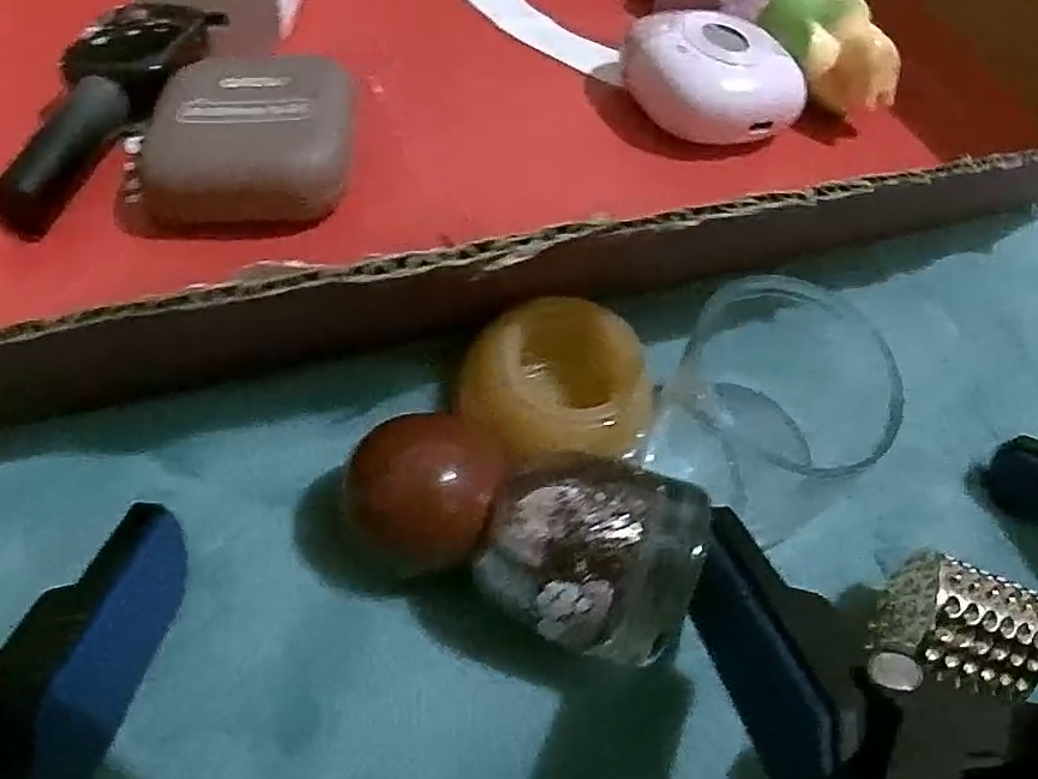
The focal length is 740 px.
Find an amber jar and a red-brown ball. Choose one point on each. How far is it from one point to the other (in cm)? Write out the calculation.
Amber jar: pixel (556, 376), depth ≈ 12.6 cm
Red-brown ball: pixel (424, 496), depth ≈ 10.6 cm
Gap across the image ≈ 2.8 cm
Depth gap = 12.6 - 10.6 = 2.0 cm
Distance = √(gap across the image² + depth gap²) = √(2.8² + 2.0²) = 3.4 cm
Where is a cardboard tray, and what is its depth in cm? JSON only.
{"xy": [436, 262], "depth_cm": 10.7}
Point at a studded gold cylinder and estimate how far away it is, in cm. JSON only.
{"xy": [964, 628], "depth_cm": 8.9}
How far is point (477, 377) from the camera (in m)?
0.13
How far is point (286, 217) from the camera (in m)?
0.16
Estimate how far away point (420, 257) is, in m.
0.11
